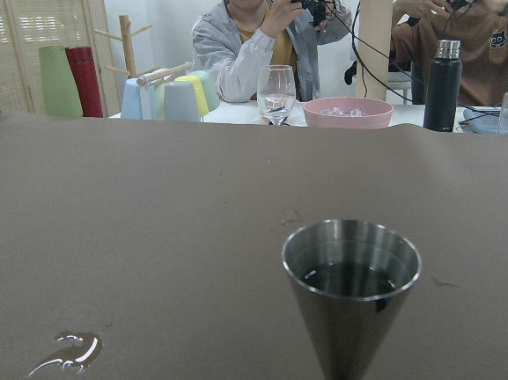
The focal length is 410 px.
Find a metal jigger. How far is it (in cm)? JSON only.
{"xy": [349, 310], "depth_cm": 12.2}
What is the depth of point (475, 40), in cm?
148.0
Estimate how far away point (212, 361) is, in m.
0.243
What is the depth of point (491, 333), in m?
0.262
